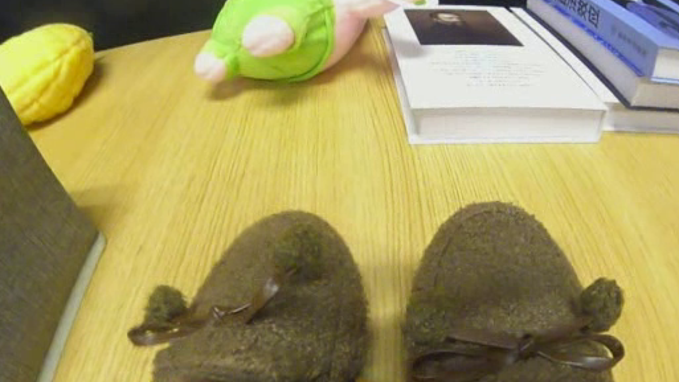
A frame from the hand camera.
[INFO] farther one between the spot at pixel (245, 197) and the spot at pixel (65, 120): the spot at pixel (65, 120)
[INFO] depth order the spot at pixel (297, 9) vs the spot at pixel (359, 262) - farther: the spot at pixel (297, 9)
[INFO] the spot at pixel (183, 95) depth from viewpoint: 43 cm
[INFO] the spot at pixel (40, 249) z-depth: 21 cm
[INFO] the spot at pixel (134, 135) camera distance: 39 cm
